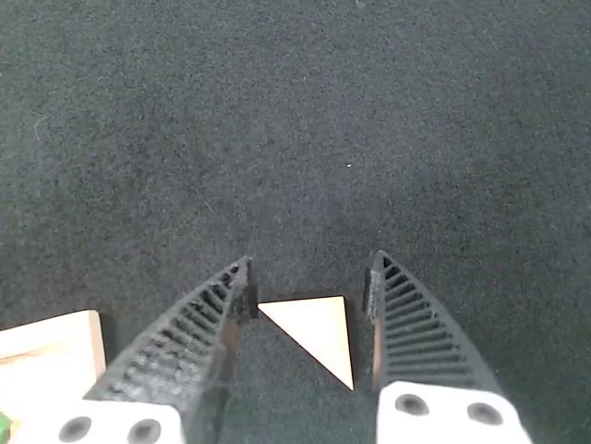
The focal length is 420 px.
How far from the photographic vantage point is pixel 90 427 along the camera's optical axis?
73mm

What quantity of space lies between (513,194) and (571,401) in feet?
0.268

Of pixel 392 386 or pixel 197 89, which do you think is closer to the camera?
pixel 392 386

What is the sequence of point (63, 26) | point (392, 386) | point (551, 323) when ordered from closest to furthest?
point (392, 386), point (551, 323), point (63, 26)

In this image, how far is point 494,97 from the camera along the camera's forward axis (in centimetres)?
18.6

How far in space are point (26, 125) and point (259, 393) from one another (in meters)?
0.164

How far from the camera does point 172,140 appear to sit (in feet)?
0.633

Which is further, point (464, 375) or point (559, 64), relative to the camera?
point (559, 64)

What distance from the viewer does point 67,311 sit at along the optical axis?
0.178 m

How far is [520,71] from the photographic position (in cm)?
18.8

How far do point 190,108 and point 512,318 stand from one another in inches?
6.46

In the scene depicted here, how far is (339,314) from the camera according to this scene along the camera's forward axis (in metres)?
0.168

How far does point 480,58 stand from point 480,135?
3.8 centimetres

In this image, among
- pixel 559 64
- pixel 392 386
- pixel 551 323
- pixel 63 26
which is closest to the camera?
pixel 392 386

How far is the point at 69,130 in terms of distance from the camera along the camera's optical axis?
19.8 centimetres

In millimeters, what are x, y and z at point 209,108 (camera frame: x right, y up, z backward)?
(-38, 50, -196)

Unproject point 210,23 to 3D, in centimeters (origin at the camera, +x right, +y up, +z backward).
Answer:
(-3.9, 9.4, -20.6)

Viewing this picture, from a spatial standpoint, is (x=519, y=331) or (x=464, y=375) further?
(x=519, y=331)

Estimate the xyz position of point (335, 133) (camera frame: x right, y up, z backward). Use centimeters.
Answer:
(2.0, 3.7, -18.8)

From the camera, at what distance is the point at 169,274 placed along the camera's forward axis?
17.8 cm

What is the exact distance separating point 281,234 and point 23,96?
14.4 centimetres

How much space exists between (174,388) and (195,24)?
7.08 inches

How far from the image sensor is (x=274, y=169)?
0.186 metres
